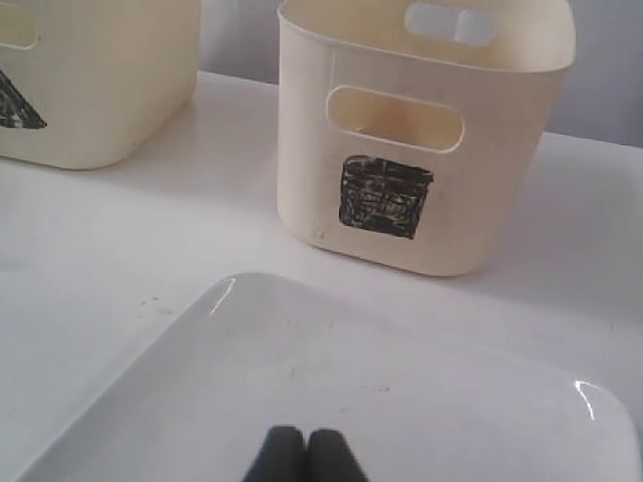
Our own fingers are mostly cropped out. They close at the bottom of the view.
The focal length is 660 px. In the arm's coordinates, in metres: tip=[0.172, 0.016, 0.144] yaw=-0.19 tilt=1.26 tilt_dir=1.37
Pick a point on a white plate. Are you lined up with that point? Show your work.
White plate: at (414, 404)
Where the gripper would land if it went straight down: below the image
Error right in the image ~ 0.071 m
Error up in the image ~ 0.173 m
Image right, in the arm's axes = (cos(yaw), sin(yaw)) = (cos(-0.19), sin(-0.19)) = (0.982, -0.189)
Image up, in the arm's axes = (-sin(yaw), cos(yaw)) = (0.189, 0.982)
Move = error right * image right + error up * image up = 0.071 * (0.982, -0.189) + 0.173 * (0.189, 0.982) = (0.102, 0.156) m
Goal = tip + move = (0.172, 0.016) + (0.102, 0.156) = (0.274, 0.172) m
Distance to move = sqrt(0.102**2 + 0.156**2) = 0.186 m
Lined up (within 0.02 m)? 0.186 >= 0.02, so no
